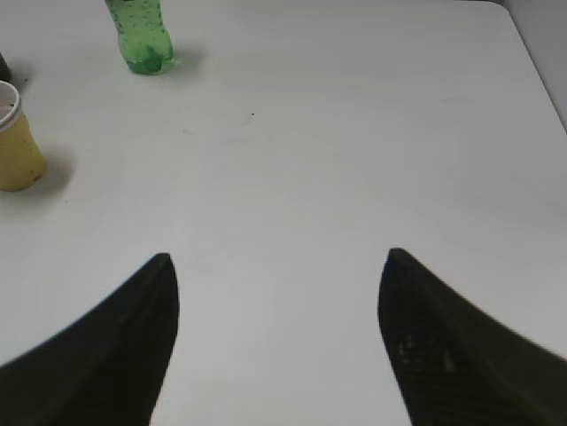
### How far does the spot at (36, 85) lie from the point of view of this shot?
50.9 cm

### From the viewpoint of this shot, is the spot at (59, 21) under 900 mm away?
Yes

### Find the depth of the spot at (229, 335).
33.3 cm

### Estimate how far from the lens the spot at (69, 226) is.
39.2 cm

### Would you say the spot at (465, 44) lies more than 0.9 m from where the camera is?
No

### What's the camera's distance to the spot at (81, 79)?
51.6 cm

